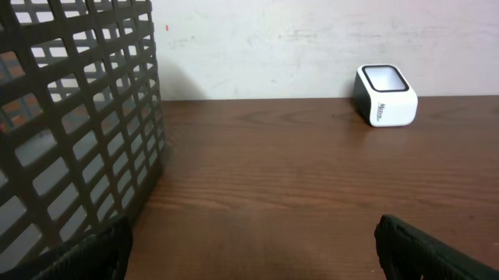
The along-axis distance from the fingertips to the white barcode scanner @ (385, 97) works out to 37 centimeters.
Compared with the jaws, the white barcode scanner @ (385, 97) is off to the right.
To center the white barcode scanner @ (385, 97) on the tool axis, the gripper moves 24 centimeters right and 6 centimeters down.
